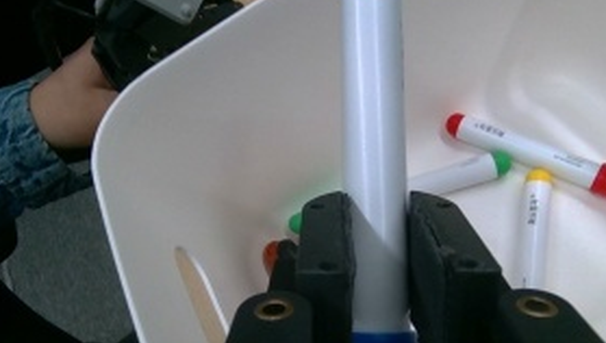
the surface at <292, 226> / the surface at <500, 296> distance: 213 millimeters.
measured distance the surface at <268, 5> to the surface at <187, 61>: 38 millimeters.
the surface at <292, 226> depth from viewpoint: 280 millimeters.
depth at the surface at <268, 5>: 189 millimeters.
